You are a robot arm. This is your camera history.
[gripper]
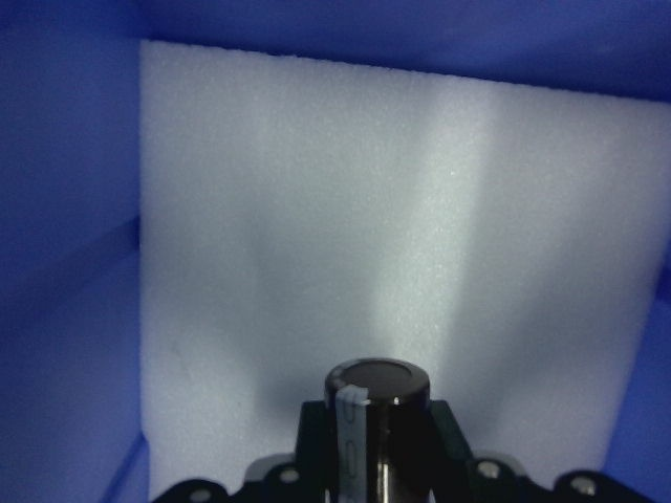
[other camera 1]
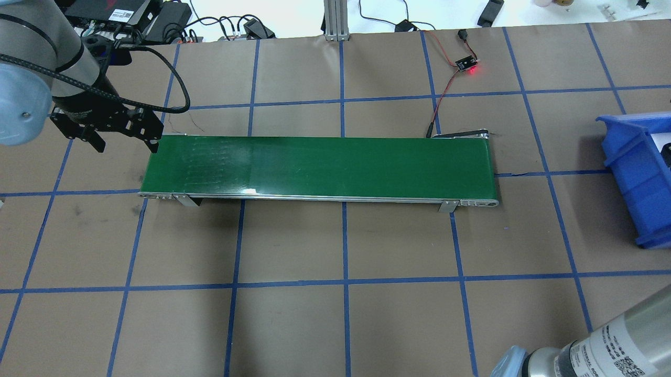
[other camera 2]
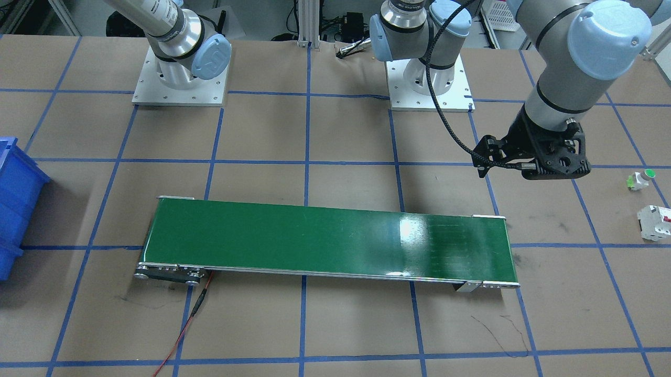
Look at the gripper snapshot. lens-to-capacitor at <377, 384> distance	0.135m
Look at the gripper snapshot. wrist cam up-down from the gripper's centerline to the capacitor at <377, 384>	0.024m up
